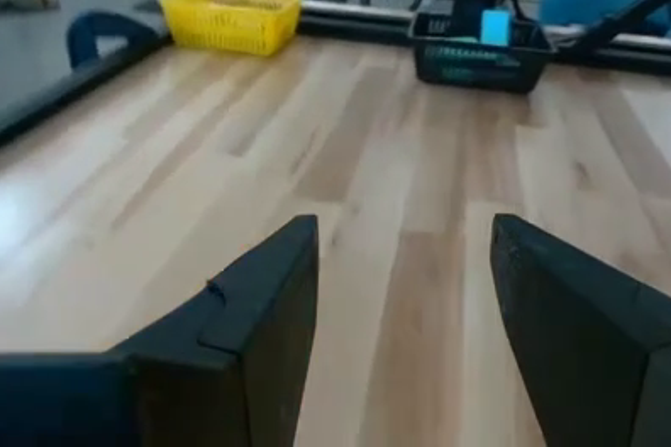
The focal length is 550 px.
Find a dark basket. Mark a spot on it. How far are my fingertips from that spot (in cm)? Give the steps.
Where the fingertips would meet: at (414, 243), depth ≈ 11.0 cm
Dark basket: at (463, 65), depth ≈ 58.8 cm
Forward = object depth - fingertip depth = 58.8 - 11.0 = 47.8 cm
Right of the fingertips ≈ 9.7 cm
Down from the fingertips ≈ -10.7 cm
Total distance = √(forward² + right² + down²) = √(47.8² + 9.7² + (-10.7)²) = 49.9 cm
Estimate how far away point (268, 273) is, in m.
0.08
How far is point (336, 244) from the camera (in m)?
0.35
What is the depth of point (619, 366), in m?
0.06
